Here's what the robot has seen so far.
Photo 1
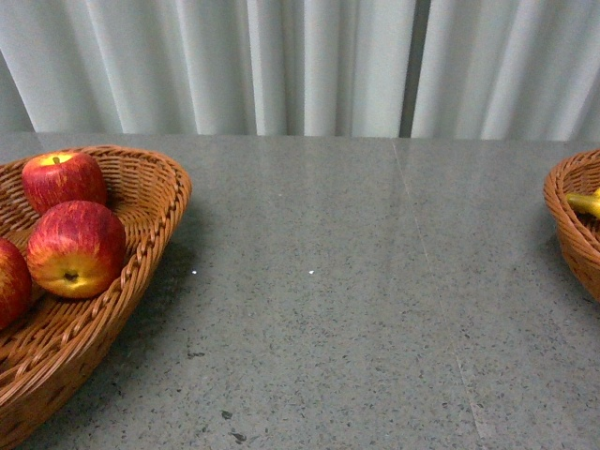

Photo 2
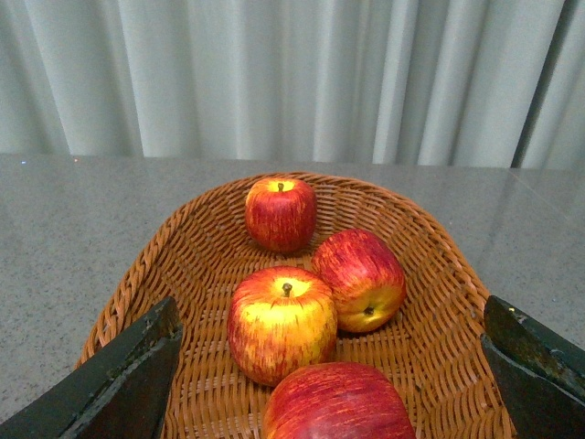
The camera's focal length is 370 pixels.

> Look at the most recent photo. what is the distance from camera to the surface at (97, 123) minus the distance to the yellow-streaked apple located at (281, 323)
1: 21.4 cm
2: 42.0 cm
2: 42.0 cm
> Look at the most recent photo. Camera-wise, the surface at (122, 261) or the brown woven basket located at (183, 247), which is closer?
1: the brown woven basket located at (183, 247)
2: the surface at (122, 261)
1: the brown woven basket located at (183, 247)
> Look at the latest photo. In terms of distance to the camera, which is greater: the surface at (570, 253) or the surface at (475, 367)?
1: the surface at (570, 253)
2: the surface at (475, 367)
1: the surface at (570, 253)
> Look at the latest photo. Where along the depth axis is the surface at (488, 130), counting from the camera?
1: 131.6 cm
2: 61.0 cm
2: 61.0 cm
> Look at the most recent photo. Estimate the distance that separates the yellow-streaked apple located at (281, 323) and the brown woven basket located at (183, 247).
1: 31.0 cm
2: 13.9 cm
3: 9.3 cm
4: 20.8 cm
2: 13.9 cm
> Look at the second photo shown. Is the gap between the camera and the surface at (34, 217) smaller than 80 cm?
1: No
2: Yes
2: Yes
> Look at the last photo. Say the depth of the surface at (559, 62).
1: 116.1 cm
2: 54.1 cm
2: 54.1 cm
